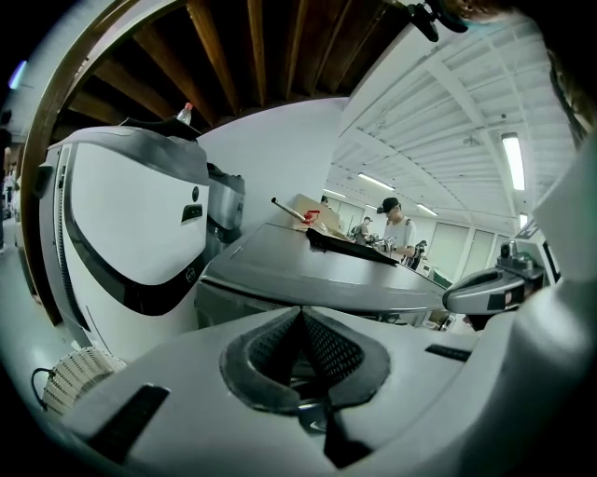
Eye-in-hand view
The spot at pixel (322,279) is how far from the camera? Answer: 0.201 meters
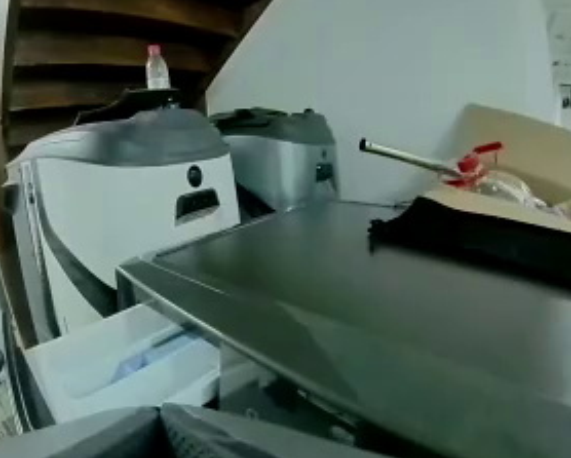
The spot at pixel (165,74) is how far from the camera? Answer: 0.811 meters
